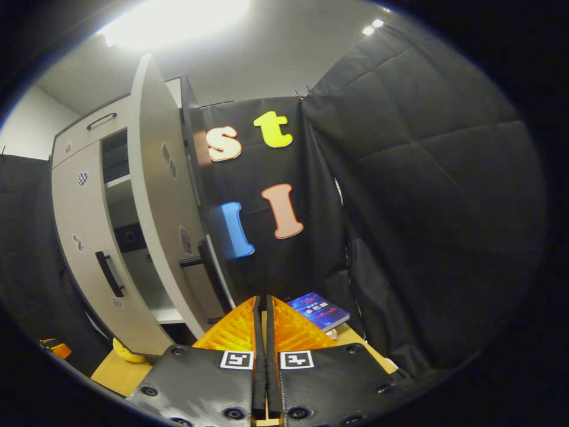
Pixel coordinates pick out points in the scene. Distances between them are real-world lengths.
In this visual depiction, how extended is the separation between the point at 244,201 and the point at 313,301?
25.09 inches

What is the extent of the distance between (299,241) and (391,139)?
2.487 feet

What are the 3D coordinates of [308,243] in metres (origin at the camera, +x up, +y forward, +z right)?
(-0.195, 1.077, 0.141)

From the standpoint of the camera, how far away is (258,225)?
3.186ft

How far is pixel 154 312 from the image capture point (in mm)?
402

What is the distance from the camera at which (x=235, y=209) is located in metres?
0.890

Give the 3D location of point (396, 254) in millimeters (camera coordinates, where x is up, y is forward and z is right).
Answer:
(-192, 691, 485)

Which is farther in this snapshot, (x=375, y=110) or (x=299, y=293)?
(x=299, y=293)

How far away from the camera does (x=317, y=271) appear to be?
108.8 centimetres

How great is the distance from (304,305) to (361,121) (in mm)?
895

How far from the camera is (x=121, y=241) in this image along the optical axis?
533mm

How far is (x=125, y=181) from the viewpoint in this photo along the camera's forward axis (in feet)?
1.051

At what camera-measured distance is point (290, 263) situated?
104.2 centimetres

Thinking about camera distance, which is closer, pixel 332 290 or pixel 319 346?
pixel 319 346

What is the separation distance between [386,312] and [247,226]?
0.913 m

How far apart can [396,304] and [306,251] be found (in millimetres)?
621

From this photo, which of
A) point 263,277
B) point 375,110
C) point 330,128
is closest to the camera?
point 375,110

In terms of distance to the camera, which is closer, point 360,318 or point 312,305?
point 312,305

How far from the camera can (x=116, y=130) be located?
11.77 inches

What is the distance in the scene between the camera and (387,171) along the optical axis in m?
0.622

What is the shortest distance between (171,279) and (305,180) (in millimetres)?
990

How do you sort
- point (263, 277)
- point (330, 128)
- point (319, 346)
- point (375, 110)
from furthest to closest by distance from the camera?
point (263, 277) > point (330, 128) > point (375, 110) > point (319, 346)

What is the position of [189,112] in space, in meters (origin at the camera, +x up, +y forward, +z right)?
(0.279, 0.352, -0.217)
